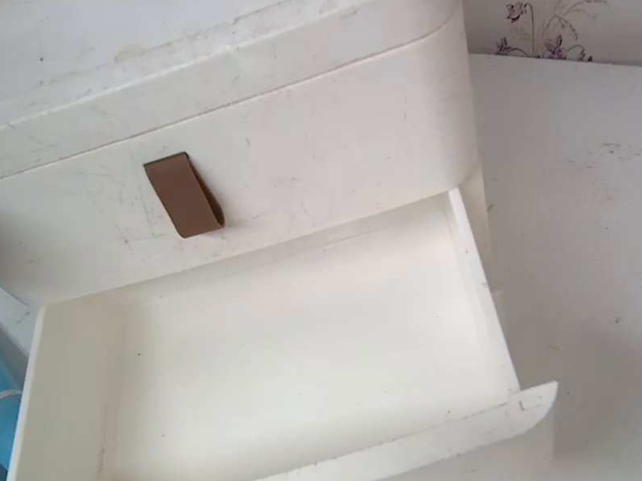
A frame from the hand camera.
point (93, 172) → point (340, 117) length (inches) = 4.3
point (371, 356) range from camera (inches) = 12.2
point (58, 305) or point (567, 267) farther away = point (567, 267)
